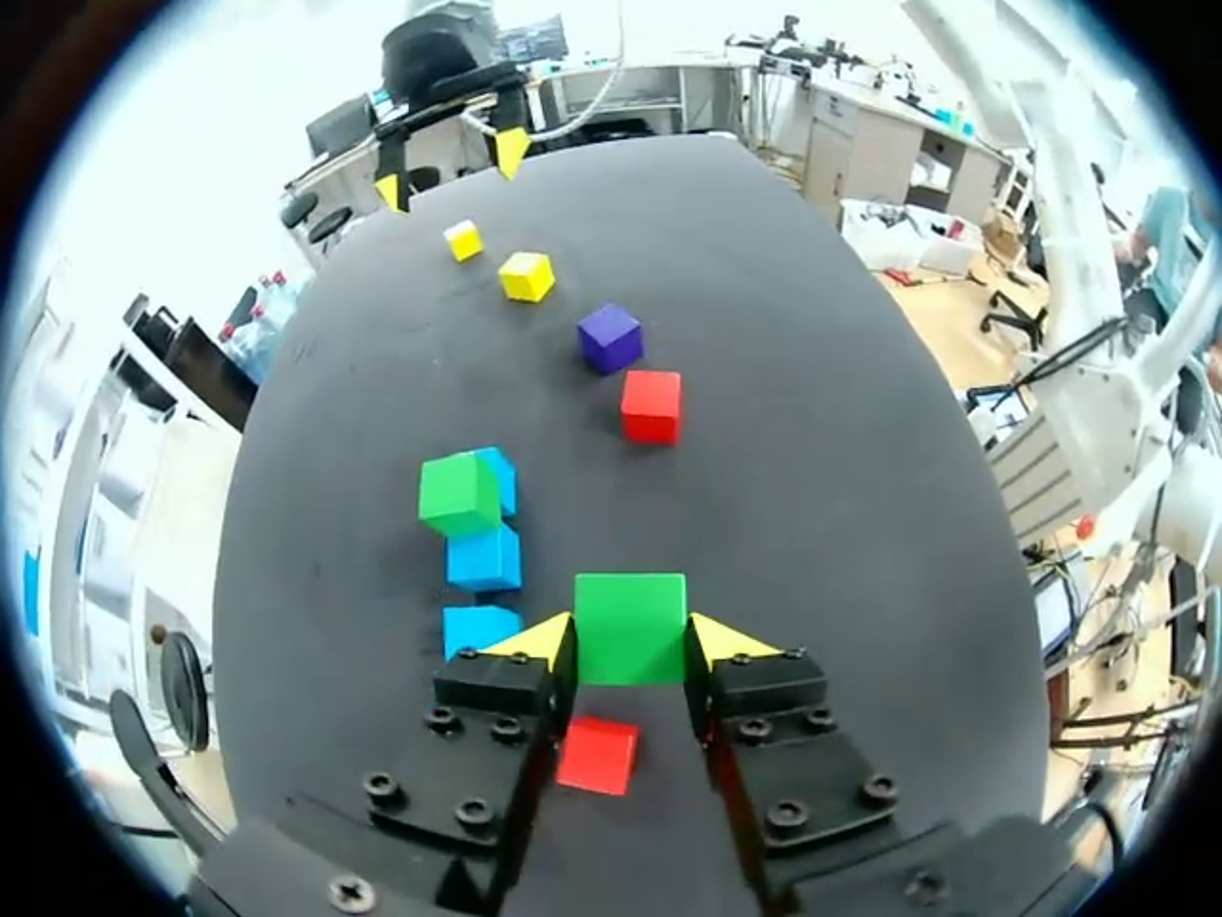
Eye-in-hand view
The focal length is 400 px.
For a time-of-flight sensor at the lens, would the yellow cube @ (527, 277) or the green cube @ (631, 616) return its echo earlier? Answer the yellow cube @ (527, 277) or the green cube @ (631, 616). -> the green cube
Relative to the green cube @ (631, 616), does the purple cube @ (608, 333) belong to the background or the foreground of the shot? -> the background
